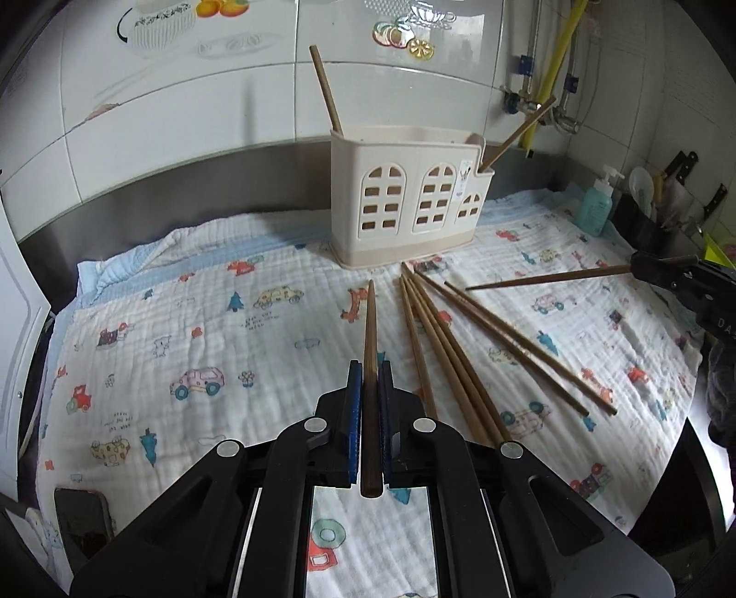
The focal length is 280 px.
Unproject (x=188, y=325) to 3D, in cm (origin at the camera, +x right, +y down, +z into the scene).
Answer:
(-17.6, 2.7, 23.2)

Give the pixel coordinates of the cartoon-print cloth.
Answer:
[207,331]

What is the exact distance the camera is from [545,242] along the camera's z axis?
1.289ft

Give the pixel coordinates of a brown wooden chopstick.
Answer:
(369, 322)

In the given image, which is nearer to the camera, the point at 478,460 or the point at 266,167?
the point at 478,460

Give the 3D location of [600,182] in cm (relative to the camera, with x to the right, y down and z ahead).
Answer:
(47.3, -23.6, 40.5)

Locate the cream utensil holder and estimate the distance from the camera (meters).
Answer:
[410, 207], 0.277 meters

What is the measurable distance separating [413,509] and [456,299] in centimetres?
19.9

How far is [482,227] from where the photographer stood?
15.97 inches

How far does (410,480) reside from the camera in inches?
2.40

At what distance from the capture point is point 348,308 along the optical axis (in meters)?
0.265

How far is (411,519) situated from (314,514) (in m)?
0.061

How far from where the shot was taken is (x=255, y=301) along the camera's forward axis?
0.859ft

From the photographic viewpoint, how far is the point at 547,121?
1.382ft

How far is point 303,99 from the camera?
11.34 inches

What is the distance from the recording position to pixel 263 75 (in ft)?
0.800

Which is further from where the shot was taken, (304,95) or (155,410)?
(304,95)

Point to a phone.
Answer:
(83,520)

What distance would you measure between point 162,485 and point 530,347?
13.18 inches

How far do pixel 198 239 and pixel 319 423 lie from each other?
1.030 ft

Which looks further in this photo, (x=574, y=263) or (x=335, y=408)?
(x=574, y=263)
